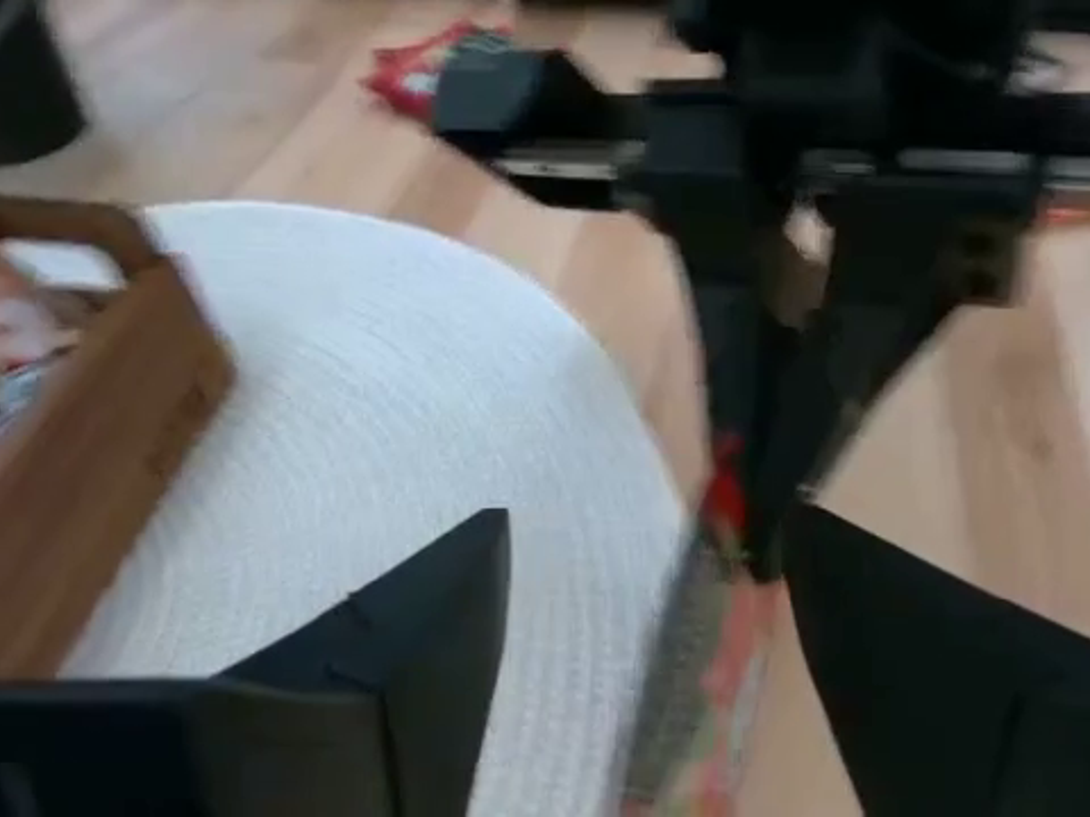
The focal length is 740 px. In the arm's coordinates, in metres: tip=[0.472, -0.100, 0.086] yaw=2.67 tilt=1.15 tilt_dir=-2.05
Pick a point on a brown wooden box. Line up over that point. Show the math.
Brown wooden box: pixel (19, 548)
Where the gripper would land: (626, 765)
Offset right in the image ≈ -0.143 m
Offset up in the image ≈ 0.035 m
Image right, in the arm's axes = (cos(yaw), sin(yaw)) = (cos(2.67), sin(2.67)) = (-0.891, 0.454)
Image up, in the arm's axes = (-sin(yaw), cos(yaw)) = (-0.454, -0.891)
Move = offset right × image right + offset up × image up = -0.143 × (-0.891, 0.454) + 0.035 × (-0.454, -0.891) = (0.112, -0.096) m
Goal = tip + move = (0.472, -0.100) + (0.112, -0.096) = (0.584, -0.196) m
Length of the move = √(0.112² + (-0.096)²) = 0.148 m
Already lined up (within 0.02 m)? 0.148 ≥ 0.02, so no
